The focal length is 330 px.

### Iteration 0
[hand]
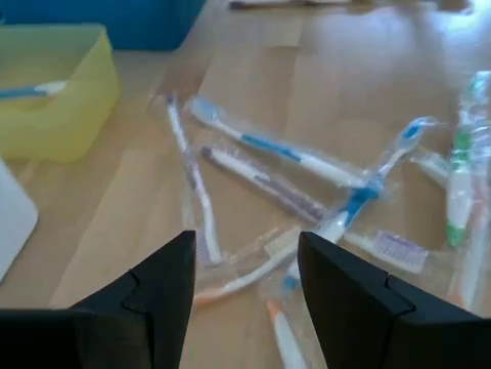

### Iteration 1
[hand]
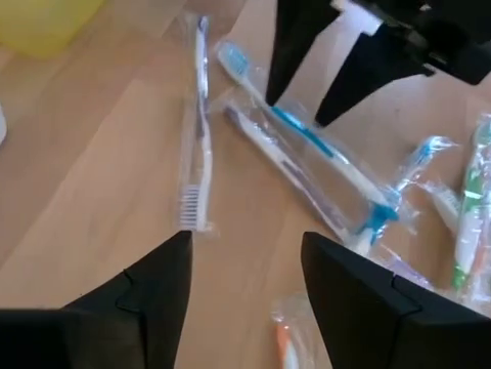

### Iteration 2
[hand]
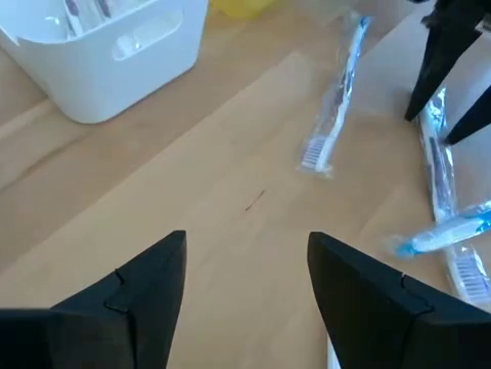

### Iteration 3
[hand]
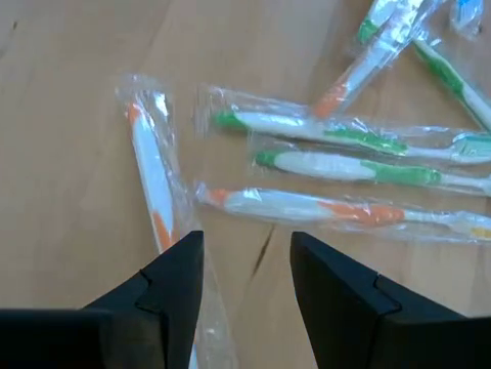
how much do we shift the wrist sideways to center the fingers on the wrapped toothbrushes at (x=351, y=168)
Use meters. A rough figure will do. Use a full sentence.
For the fingers to line up with the wrapped toothbrushes at (x=351, y=168), the hand should shift 0.07 metres to the right.
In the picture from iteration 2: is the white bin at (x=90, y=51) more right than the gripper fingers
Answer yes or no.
no
